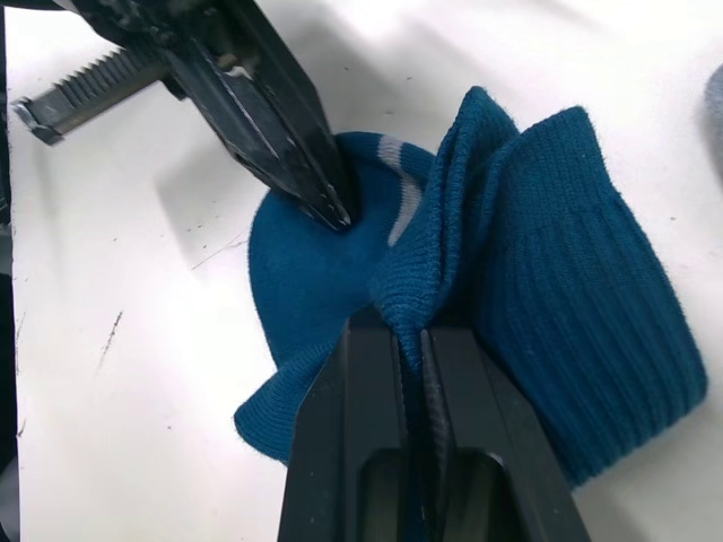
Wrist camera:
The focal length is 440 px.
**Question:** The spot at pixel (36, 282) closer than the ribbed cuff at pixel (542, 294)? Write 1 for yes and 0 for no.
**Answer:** 0

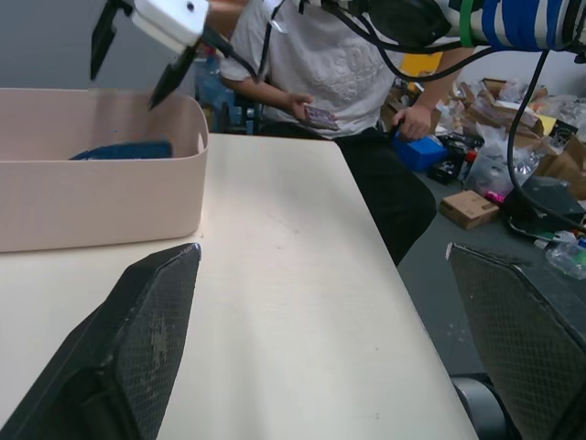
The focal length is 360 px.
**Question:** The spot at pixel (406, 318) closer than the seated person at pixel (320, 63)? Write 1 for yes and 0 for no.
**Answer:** 1

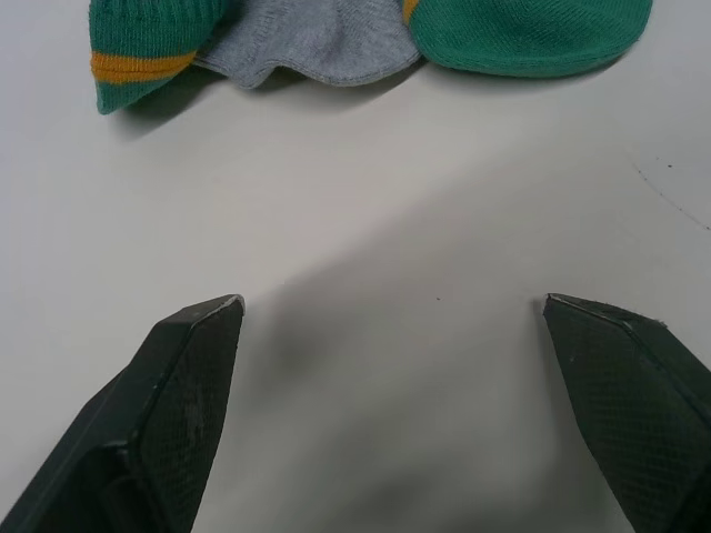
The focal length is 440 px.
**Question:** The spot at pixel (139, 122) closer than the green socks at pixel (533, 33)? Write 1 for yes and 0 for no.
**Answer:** 0

